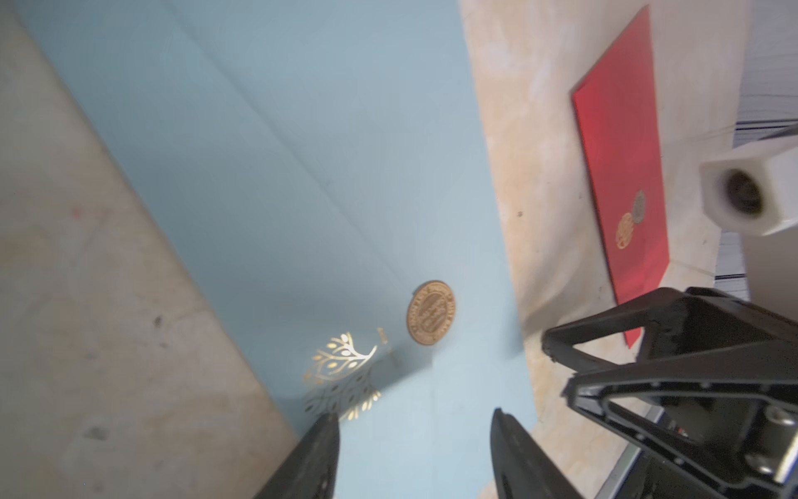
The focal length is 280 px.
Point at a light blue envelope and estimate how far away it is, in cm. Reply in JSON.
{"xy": [286, 123], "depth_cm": 7.4}
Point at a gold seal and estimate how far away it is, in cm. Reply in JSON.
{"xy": [430, 310], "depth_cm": 11.3}
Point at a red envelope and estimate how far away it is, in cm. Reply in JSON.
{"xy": [616, 96], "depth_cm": 17.4}
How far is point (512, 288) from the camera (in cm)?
14.2
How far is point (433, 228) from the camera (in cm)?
10.7
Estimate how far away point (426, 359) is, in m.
0.116
